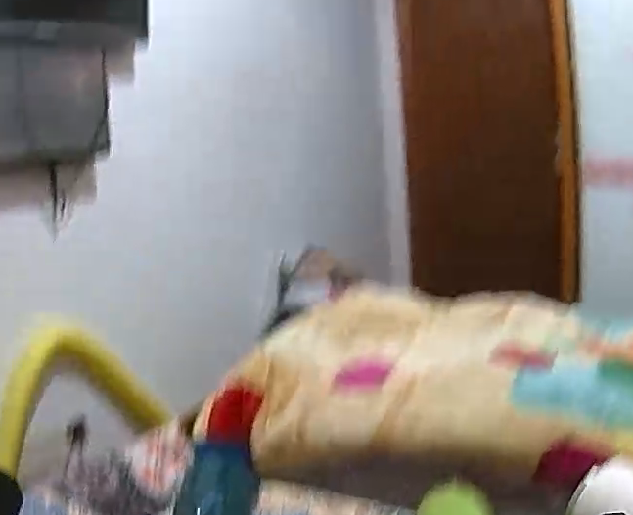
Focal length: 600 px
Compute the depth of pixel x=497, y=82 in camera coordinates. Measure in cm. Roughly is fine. 276 cm.
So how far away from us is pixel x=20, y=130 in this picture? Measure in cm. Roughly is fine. 126 cm.
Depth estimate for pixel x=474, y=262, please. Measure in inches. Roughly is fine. 117 in.
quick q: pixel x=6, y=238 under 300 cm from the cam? Yes.
